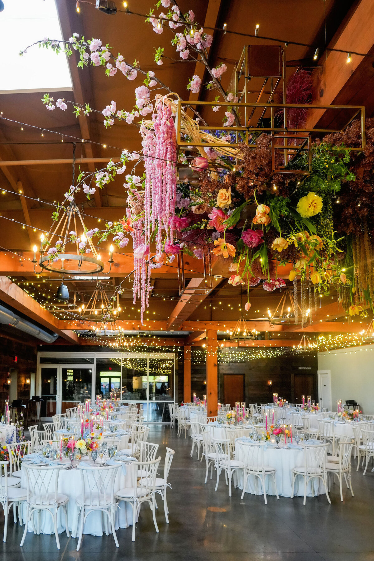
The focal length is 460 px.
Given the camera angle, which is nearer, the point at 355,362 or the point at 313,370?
the point at 355,362

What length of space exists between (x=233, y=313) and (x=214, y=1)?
10.8 m

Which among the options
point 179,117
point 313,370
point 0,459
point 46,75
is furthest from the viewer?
point 313,370

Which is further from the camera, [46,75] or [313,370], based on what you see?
[313,370]

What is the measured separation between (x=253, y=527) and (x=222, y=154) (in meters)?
5.19

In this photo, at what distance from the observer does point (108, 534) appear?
552cm

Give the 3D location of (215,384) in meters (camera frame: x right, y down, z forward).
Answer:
(0.83, 3.03, 13.48)

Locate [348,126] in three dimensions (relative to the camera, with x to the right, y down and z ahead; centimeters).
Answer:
(74, -71, 212)

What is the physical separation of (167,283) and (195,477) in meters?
4.30

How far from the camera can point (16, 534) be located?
551 centimetres

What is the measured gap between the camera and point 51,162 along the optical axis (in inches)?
208

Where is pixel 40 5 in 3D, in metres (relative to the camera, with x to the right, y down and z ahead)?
(-0.99, -1.86, 3.12)

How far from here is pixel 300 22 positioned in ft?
8.90

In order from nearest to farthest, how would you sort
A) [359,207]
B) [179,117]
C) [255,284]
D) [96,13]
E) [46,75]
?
[179,117] → [359,207] → [255,284] → [96,13] → [46,75]

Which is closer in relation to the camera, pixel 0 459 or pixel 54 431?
pixel 0 459

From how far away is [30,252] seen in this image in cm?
668

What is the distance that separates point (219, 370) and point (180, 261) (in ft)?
57.8

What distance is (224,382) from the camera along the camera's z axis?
19953 mm

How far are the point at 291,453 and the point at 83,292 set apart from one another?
23.6ft

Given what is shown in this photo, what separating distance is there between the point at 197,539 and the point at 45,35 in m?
5.30

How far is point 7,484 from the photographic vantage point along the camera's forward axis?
6.06 meters

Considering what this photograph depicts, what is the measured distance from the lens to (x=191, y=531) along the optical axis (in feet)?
18.4

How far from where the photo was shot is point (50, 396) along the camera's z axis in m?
19.1
